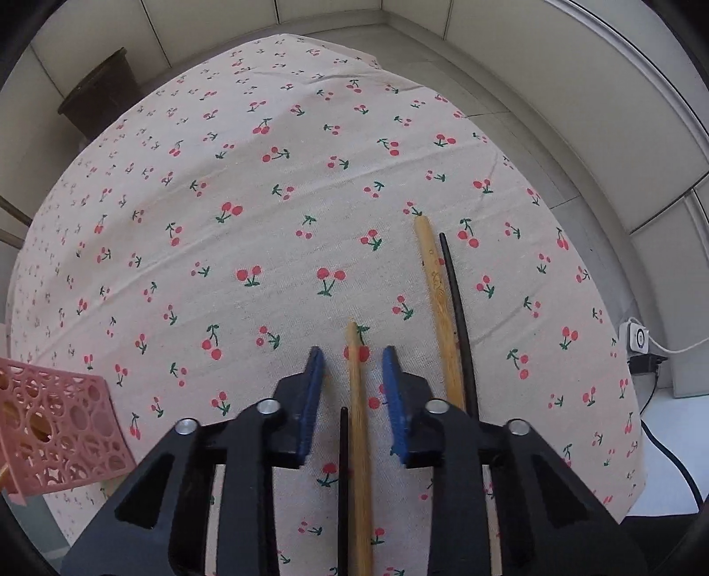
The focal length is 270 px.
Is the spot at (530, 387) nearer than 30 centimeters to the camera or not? Yes
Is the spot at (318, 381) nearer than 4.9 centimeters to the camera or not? No
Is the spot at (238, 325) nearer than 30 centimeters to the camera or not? Yes
